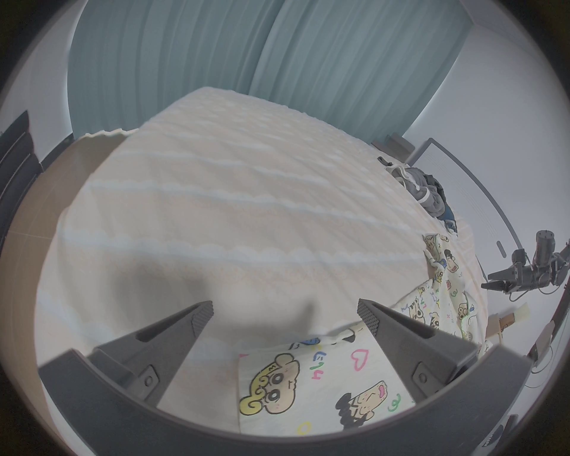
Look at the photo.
**Question:** How much distance separates the camera from the spot at (x=378, y=261) in millimetres? Number only.
**Answer:** 194

**Question:** Of the spot at (x=216, y=113) and the spot at (x=367, y=316), which lies nearer to the camera?
**Answer:** spot at (x=367, y=316)

**Question:** Say the depth of the spot at (x=378, y=253). Answer in millimetres. Number only.
**Answer:** 205

**Question:** How far back from the lens is the spot at (x=277, y=278) in millimetres? Number only.
**Answer:** 130

**Question:** If I'm looking through this camera, how far away is the spot at (x=372, y=123) in millimetres? Number only.
**Answer:** 1182

**Question:** What is the depth value of the spot at (x=214, y=299) in millimetres? Number only.
**Answer:** 101

**Question:** If you measured straight from the spot at (x=277, y=278) to the spot at (x=214, y=299) with a ruler, what would you get in millimetres? Number only.
**Answer:** 55

